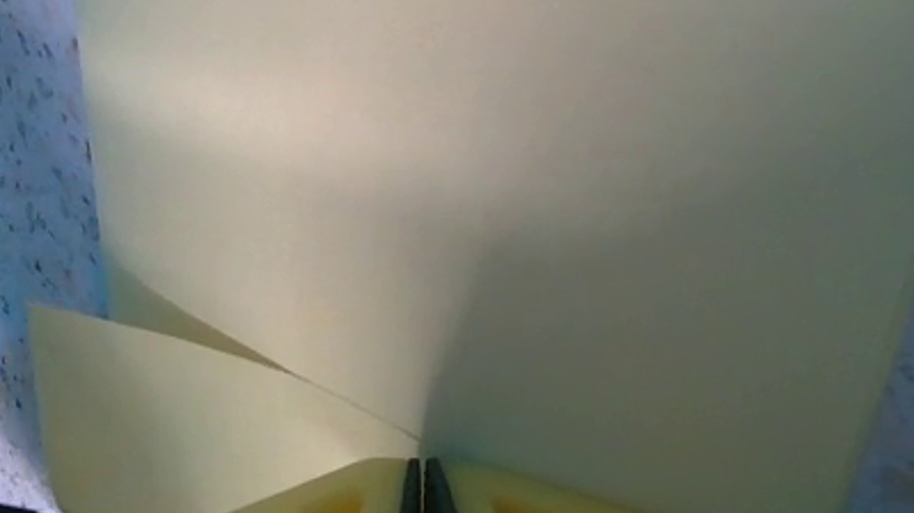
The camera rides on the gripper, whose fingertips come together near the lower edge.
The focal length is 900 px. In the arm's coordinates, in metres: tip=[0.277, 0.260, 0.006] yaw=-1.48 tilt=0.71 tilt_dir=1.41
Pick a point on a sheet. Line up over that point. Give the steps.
Sheet: pixel (550, 24)
Where the gripper would land: (429, 502)
Gap right in the picture ≈ 0.013 m
Gap up in the picture ≈ 0.050 m
Picture right, in the arm's axes = (cos(yaw), sin(yaw)) = (cos(-1.48), sin(-1.48)) = (0.091, -0.996)
Picture up, in the arm's axes = (-sin(yaw), cos(yaw)) = (0.996, 0.091)
Move = gap right * picture right + gap up * picture up = 0.013 * (0.091, -0.996) + 0.050 * (0.996, 0.091) = (0.051, -0.008) m
Goal = tip + move = (0.277, 0.260) + (0.051, -0.008) = (0.328, 0.252) m
Distance to move = sqrt(0.051^2 + (-0.008)^2) = 0.052 m
Lined up before moving (within 0.02 m)? 0.052 >= 0.02, so no
